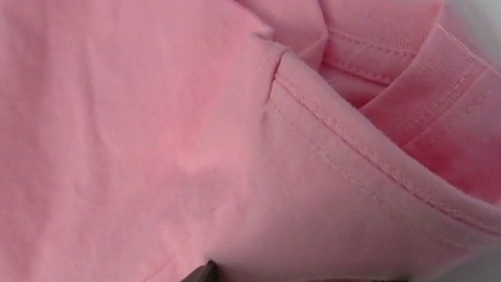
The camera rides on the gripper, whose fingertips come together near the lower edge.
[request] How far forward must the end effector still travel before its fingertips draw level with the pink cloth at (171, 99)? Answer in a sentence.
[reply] Depth-wise, along the approach, the pink cloth lies in front of the fingers by 6.6 cm.
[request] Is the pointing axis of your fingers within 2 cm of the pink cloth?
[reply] no
